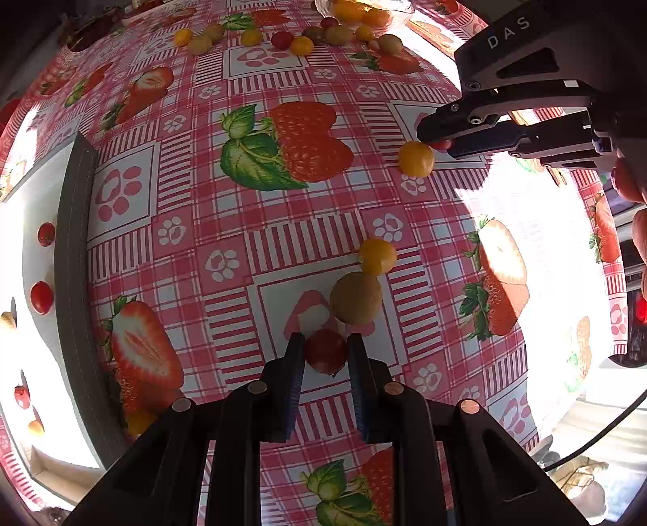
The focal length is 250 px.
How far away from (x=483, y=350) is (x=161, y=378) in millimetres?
203

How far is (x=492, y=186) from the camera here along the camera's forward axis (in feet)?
0.535

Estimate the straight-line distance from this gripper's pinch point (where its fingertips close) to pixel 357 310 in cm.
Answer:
2.9

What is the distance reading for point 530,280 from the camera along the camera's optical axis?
15.5 cm

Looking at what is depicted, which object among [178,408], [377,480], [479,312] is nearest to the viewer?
[178,408]

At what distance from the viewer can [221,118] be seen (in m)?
0.142

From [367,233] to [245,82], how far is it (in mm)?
161

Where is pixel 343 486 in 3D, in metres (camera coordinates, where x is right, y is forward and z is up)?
(0.011, 0.114, -0.130)

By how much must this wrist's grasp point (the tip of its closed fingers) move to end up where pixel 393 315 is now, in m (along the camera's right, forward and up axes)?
(0.038, 0.005, 0.013)

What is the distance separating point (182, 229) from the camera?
127 mm

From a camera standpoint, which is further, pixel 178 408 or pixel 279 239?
pixel 279 239

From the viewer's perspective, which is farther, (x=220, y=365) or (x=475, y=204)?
(x=475, y=204)

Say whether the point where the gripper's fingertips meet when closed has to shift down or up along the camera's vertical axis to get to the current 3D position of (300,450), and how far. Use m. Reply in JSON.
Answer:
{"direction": "down", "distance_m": 0.064}

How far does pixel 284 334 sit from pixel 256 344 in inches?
0.63

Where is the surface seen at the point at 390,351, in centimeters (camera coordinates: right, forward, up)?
(3.6, 13.2, -4.2)

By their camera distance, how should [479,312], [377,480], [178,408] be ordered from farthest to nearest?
[479,312] → [377,480] → [178,408]

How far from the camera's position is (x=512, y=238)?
158 mm

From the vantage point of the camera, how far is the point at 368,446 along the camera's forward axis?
12.1 centimetres

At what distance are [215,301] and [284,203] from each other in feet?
0.219

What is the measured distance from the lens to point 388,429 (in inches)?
2.60

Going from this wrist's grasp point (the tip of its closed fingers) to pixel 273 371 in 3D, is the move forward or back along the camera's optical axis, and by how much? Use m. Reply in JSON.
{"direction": "back", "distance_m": 0.042}

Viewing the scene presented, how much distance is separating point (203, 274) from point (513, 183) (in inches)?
10.13

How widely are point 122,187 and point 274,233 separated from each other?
12.2 cm

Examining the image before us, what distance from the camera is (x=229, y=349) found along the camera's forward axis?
121 mm

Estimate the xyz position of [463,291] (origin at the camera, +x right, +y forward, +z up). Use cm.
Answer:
(8.9, 14.4, -1.0)

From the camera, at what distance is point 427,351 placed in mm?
134
